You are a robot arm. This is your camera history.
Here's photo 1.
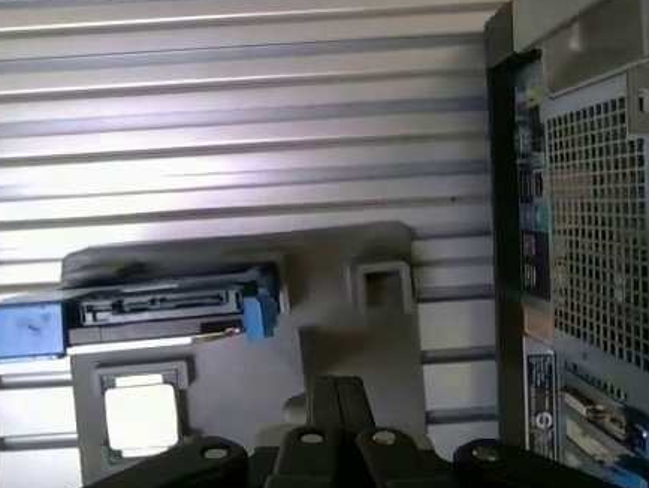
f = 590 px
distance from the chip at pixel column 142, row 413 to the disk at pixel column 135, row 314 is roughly 16.1 centimeters
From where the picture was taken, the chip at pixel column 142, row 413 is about 34.9 centimeters away.
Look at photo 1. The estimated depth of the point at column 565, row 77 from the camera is 29.0 centimeters.
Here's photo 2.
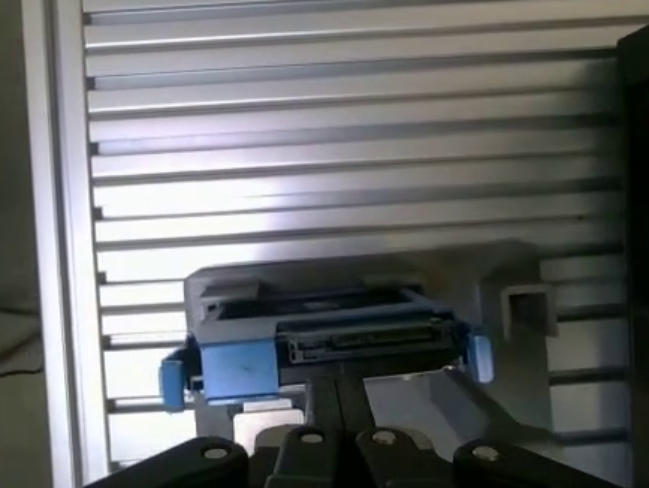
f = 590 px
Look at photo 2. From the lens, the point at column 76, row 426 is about 36.5 centimeters away.
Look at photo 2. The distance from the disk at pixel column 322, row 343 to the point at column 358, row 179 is 16.9 centimeters.
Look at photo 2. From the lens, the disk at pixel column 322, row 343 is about 21.0 centimeters away.
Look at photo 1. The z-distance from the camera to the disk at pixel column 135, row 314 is 21.2 centimeters.
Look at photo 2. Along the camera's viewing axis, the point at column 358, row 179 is 36.0 centimeters out.
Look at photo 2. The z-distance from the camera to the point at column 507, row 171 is 36.6 centimeters.
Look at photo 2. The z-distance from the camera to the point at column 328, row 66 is 35.4 centimeters.
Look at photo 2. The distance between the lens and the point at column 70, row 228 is 35.5 centimeters.
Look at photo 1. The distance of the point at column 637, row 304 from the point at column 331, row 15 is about 23.5 centimeters.
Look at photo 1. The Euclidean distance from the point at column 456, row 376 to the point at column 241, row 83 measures 22.9 centimeters.
